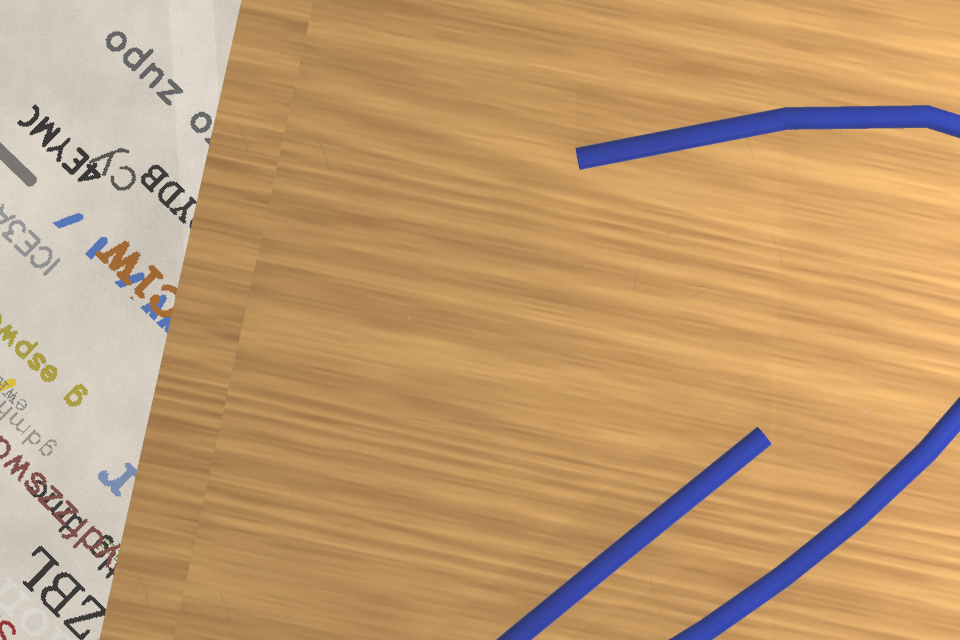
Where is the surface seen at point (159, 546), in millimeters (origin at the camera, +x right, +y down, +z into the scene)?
(-70, 50, 713)

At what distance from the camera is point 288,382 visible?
0.72 m

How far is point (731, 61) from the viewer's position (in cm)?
72.2

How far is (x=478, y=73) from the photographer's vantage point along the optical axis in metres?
0.72

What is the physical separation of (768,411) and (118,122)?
0.57 m

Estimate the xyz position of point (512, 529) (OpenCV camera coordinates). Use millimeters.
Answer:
(7, 46, 711)

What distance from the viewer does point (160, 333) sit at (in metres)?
1.23

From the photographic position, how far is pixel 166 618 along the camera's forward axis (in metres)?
0.71

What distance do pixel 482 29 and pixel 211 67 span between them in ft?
1.72

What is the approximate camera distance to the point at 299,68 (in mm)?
725

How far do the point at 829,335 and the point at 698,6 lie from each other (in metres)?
0.08

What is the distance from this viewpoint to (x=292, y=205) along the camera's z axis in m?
0.72

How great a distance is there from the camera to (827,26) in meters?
0.72

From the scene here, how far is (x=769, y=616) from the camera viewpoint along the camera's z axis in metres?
0.71

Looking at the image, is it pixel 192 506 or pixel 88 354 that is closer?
pixel 192 506

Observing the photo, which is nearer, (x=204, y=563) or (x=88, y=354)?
(x=204, y=563)

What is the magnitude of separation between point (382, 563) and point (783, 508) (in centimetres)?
8.9

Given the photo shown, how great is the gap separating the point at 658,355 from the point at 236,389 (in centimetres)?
9.3

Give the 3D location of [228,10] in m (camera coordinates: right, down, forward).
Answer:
(-0.096, -0.118, 1.239)

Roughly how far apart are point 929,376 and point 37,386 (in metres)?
0.58
